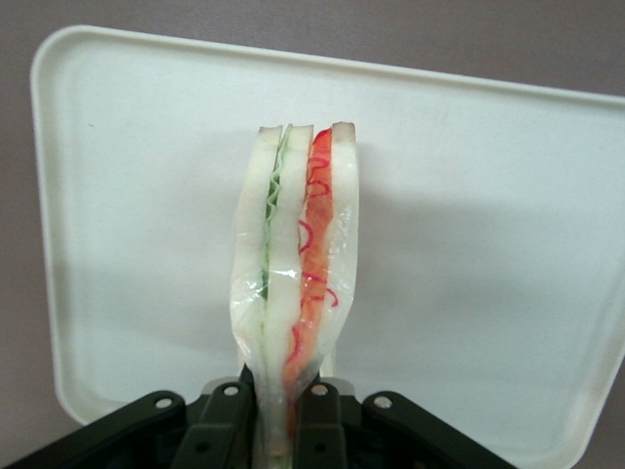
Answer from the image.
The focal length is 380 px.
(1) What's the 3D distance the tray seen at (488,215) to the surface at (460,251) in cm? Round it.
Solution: 3 centimeters
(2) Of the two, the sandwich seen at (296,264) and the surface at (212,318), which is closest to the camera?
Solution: the sandwich seen at (296,264)
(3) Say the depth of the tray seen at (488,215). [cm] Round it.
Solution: 23 centimeters
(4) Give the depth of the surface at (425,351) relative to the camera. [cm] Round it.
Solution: 26 centimeters
